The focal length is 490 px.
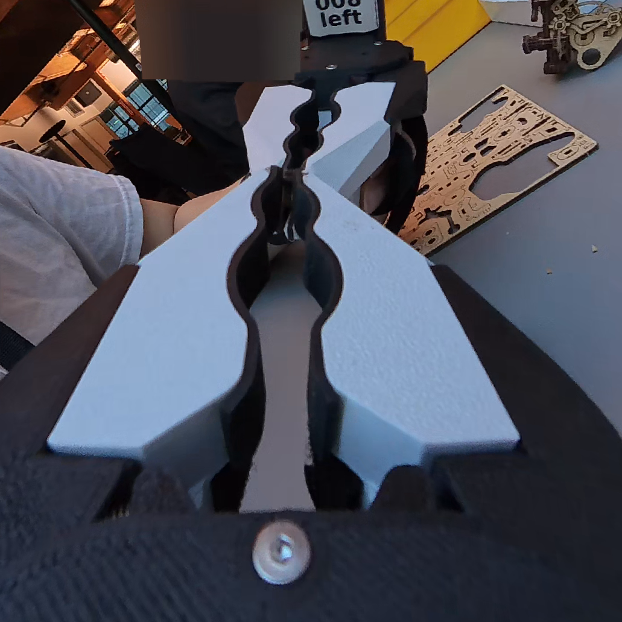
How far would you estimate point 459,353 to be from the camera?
8.1cm

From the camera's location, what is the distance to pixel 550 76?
1.097ft

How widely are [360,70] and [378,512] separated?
208mm

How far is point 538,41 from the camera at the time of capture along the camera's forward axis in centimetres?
30.3

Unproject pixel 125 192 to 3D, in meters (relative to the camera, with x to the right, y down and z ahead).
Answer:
(-0.177, -0.115, 0.441)

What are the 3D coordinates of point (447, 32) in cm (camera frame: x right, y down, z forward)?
(16.0, -32.6, 52.1)

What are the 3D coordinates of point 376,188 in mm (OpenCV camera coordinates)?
(29, -57, 215)

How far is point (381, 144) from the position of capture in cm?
17.9

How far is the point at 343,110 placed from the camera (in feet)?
0.625

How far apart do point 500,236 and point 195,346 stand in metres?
0.218

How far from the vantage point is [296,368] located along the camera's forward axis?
30.9cm

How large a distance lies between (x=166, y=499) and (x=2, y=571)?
0.057 feet

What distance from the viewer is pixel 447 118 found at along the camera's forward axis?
411mm

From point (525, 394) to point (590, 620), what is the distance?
0.028 meters

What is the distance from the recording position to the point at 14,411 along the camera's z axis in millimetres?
71

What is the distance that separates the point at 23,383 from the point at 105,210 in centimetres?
38.6

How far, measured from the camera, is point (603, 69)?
0.291m

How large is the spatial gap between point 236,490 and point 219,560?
0.689 ft
